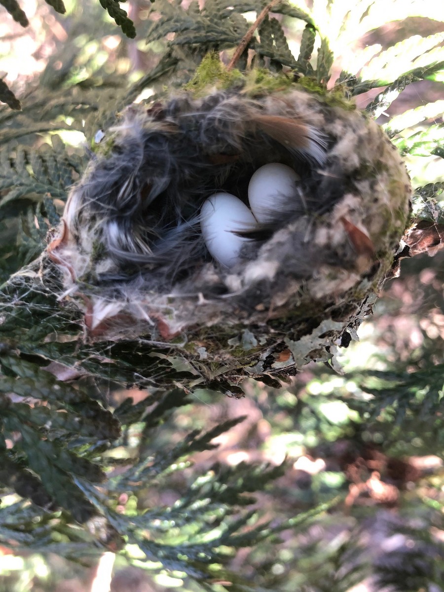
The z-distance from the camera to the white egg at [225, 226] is 0.10 meters.
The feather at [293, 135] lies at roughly 0.09 meters from the camera.
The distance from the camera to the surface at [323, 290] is 0.08 meters.
